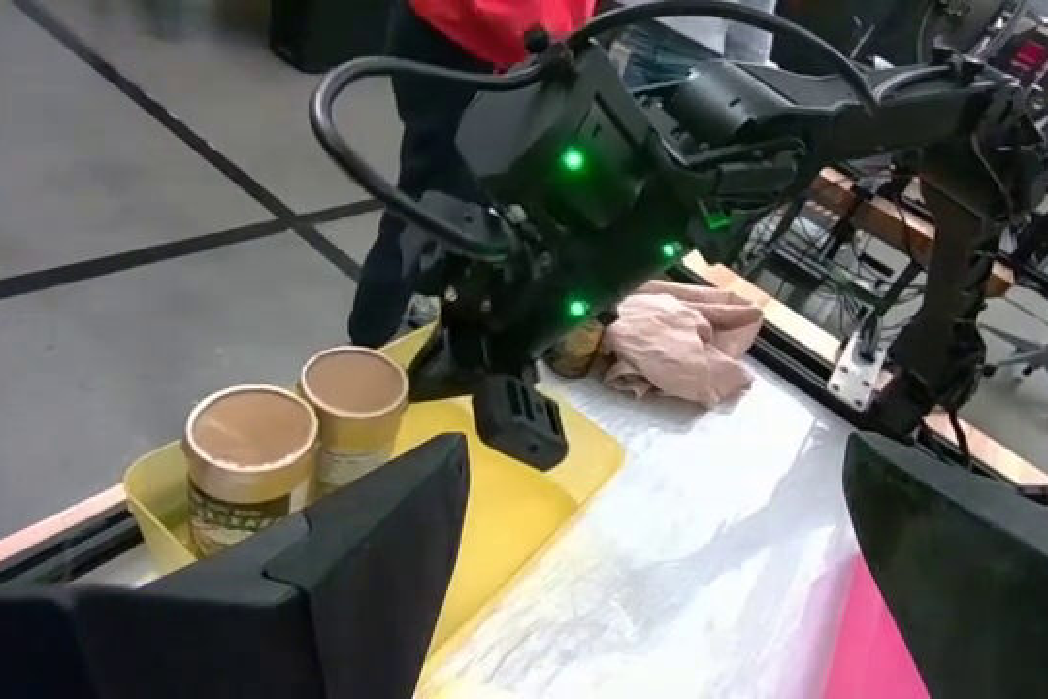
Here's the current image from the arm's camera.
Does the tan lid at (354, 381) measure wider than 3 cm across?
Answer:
yes
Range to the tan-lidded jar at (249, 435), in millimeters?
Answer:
312
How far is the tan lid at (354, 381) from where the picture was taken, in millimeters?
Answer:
364
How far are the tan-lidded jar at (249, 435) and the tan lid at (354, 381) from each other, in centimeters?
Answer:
6.6
